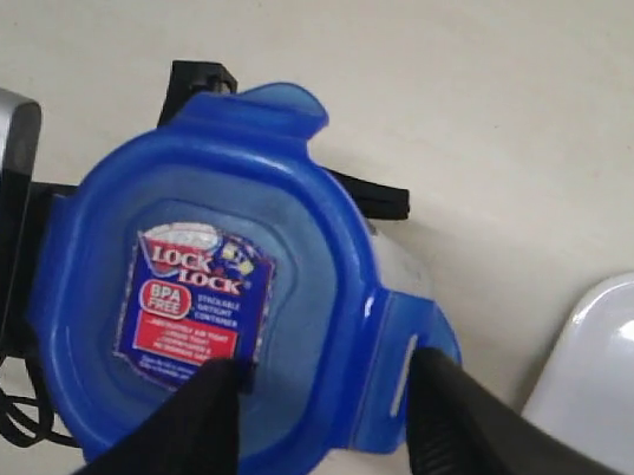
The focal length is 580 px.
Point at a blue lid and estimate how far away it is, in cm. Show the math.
Position in the image: (208, 242)
Edge pixels: (46, 368), (370, 243)
Size in the image = √((370 − 46)² + (368 − 243)²) = 347 px
Physical size ≈ 7.6 cm
Distance from the camera = focal length × physical size ÷ size in the image = 580 × 7.6 ÷ 347 = 12.7 cm
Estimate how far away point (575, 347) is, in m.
0.259
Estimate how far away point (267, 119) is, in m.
0.119
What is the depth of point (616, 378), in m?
0.255
